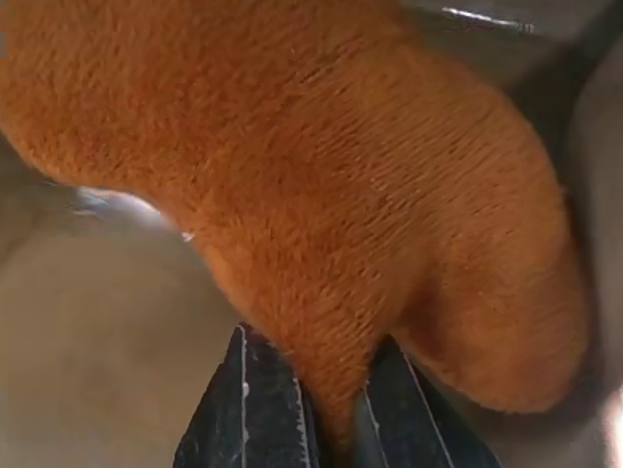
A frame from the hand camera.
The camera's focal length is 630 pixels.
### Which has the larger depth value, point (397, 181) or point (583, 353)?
Point (583, 353)

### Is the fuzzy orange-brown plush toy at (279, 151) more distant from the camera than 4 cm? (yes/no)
Yes

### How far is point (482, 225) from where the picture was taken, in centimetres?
About 9.2 cm

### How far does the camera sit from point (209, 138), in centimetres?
About 8.0 cm

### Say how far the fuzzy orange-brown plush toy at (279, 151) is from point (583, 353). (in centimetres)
About 7.2 cm

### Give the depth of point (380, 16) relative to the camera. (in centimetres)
About 8.5 cm

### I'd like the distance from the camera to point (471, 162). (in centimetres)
About 8.9 cm

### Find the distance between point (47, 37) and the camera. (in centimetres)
About 7.6 cm

